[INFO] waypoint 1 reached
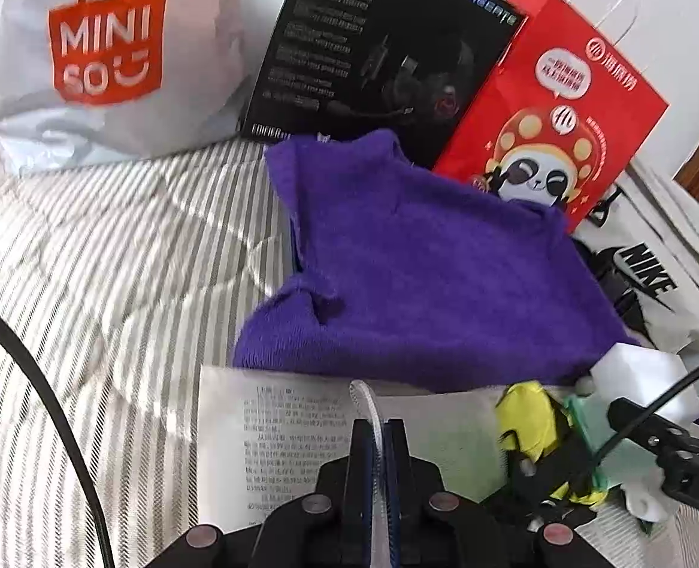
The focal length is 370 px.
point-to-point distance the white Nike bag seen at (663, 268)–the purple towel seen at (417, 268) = 14.9 inches
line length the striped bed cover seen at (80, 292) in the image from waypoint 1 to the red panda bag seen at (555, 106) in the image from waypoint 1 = 17.8 inches
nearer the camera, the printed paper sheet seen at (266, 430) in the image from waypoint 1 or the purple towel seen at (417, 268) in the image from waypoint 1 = the printed paper sheet
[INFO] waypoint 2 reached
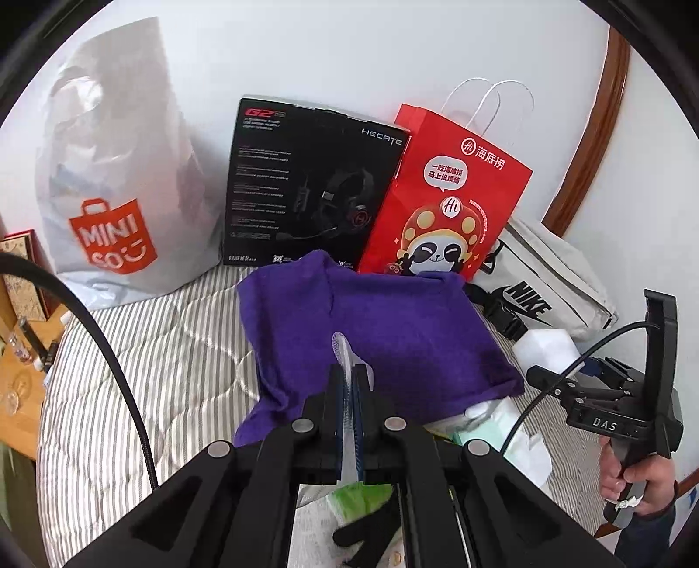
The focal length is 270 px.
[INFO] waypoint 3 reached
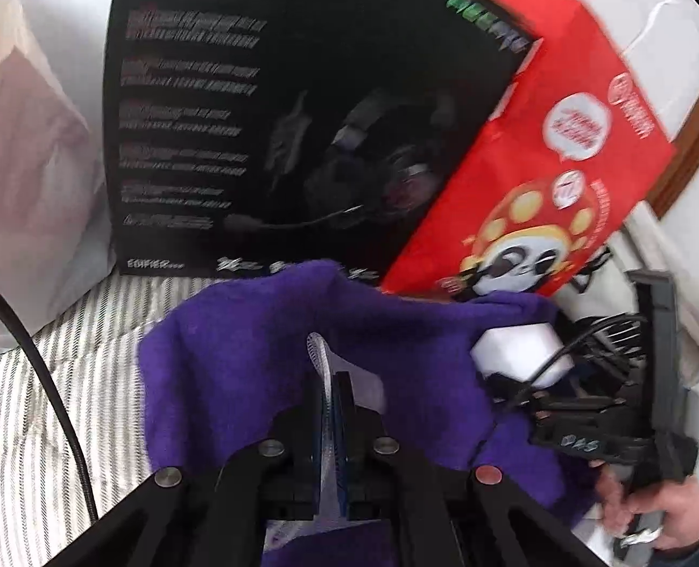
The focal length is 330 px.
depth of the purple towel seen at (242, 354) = 6.7 inches
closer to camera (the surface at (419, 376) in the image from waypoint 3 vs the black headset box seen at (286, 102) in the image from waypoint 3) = the black headset box seen at (286, 102) in the image from waypoint 3
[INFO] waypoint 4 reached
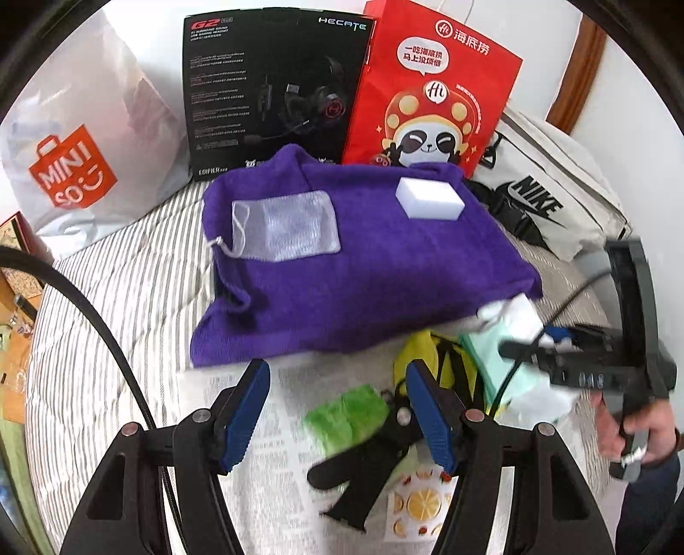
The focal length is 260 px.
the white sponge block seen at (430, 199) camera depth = 11.5 inches
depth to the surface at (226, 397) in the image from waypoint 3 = 6.5 inches
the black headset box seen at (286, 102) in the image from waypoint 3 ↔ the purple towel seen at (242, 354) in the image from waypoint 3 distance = 5.2 inches
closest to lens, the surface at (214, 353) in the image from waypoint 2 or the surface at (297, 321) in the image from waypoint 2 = the surface at (214, 353) in the image from waypoint 2
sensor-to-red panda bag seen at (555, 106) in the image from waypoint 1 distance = 12.8 inches
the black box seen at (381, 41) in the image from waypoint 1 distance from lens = 11.2 inches
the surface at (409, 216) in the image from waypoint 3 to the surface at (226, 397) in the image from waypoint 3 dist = 6.4 inches
